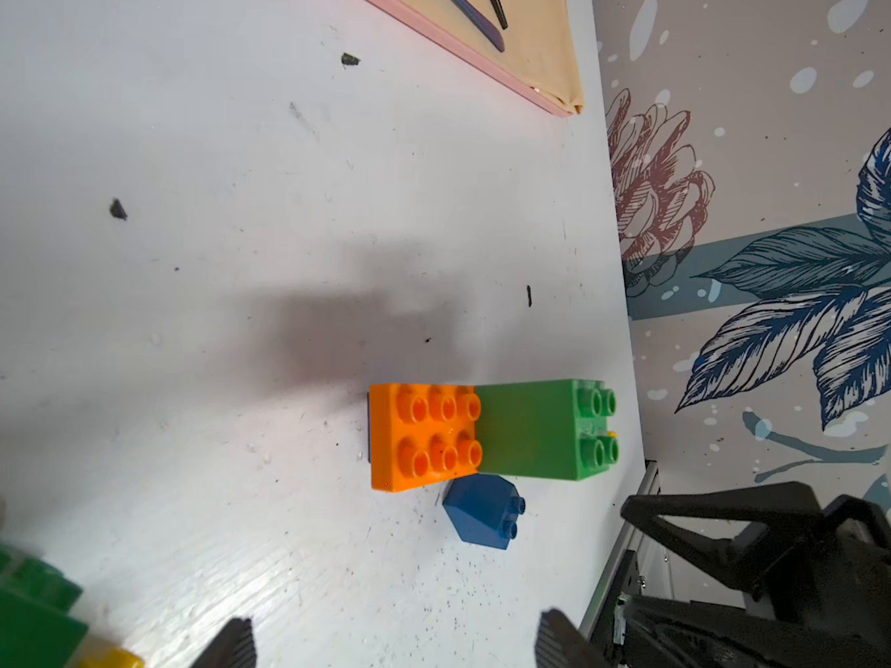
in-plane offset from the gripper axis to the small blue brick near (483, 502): Right by 5.0 centimetres, down by 7.7 centimetres.
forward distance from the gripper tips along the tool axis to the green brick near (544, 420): 7.1 centimetres.
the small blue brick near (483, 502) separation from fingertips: 15.5 centimetres.
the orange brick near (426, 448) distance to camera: 14.5 centimetres.
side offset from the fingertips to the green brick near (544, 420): Right by 5.4 centimetres.
